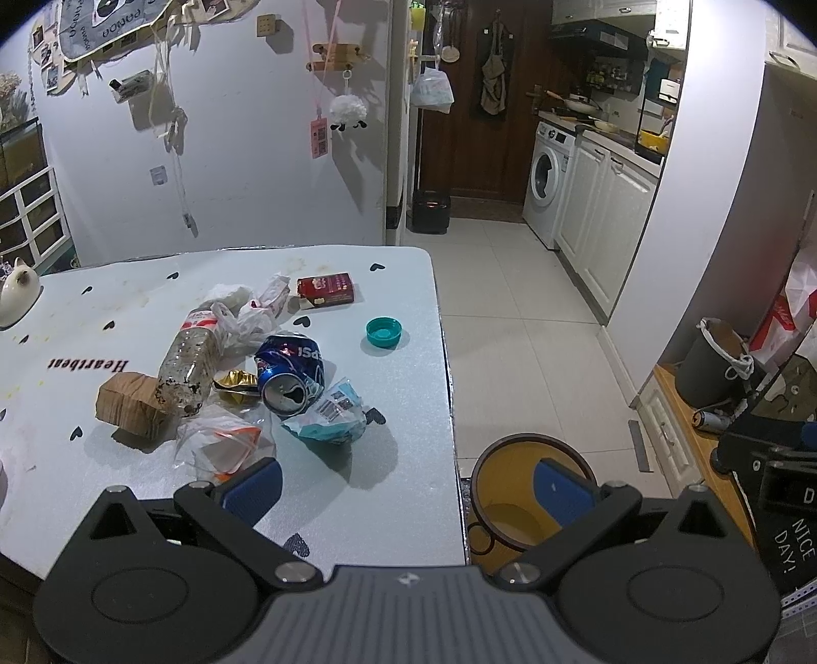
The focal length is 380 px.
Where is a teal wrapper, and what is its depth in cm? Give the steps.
Pixel: (332, 416)
Edge pixels: (315, 402), (344, 442)
Apparent size = √((344 - 315)² + (442 - 402)²) = 49 px
True size ≈ 5.0 cm
Distance from the camera = focal length · true size / apparent size = 380 · 5.0 / 49 = 38.8 cm
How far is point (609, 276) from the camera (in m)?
1.68
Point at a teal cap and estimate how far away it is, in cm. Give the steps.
Pixel: (384, 332)
Edge pixels: (365, 328), (401, 337)
Apparent size = √((401 - 365)² + (337 - 328)²) = 37 px
True size ≈ 5.2 cm
Distance from the camera = focal length · true size / apparent size = 380 · 5.2 / 37 = 53.4 cm
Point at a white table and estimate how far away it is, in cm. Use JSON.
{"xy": [388, 511], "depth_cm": 36.1}
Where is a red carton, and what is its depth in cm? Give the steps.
Pixel: (327, 290)
Edge pixels: (297, 294), (353, 287)
Apparent size = √((353 - 297)² + (294 - 287)²) = 56 px
True size ≈ 9.0 cm
Distance from the camera = focal length · true size / apparent size = 380 · 9.0 / 56 = 61.1 cm
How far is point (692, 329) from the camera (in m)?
1.13
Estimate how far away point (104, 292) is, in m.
0.62
